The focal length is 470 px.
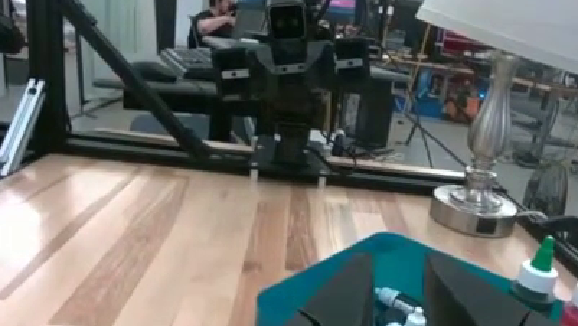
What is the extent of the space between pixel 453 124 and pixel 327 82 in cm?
403.6

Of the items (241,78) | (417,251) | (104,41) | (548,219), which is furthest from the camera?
(104,41)

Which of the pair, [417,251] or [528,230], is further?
[528,230]

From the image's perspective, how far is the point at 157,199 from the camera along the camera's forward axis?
63.2cm

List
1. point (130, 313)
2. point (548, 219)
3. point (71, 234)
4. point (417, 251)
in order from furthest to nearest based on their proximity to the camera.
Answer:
point (548, 219) → point (71, 234) → point (417, 251) → point (130, 313)

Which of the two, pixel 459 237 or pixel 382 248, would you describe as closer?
pixel 382 248

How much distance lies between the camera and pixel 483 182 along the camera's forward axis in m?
0.660

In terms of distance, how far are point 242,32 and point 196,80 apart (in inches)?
15.53

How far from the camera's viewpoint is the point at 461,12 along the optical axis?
21.45 inches

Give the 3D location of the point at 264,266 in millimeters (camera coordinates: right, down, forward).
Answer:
(-24, 108, 495)

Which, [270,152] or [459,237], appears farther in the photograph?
[270,152]

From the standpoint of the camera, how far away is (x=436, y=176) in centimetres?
81.9

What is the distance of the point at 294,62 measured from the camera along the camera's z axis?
1.917 ft

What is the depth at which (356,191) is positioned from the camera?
29.83 inches

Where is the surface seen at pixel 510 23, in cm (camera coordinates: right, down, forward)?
(25.4, -16.0, 51.5)

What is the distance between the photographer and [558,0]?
50.7 centimetres

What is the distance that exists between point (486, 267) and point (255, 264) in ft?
0.912

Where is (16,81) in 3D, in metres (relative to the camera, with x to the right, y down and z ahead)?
(-2.166, -0.646, 4.119)

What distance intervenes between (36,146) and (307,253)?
0.465 meters

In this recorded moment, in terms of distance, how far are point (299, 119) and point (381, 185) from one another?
0.576 feet

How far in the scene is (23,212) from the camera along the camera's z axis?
1.838 feet

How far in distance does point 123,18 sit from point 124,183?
464.4 cm

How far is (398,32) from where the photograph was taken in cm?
414.6
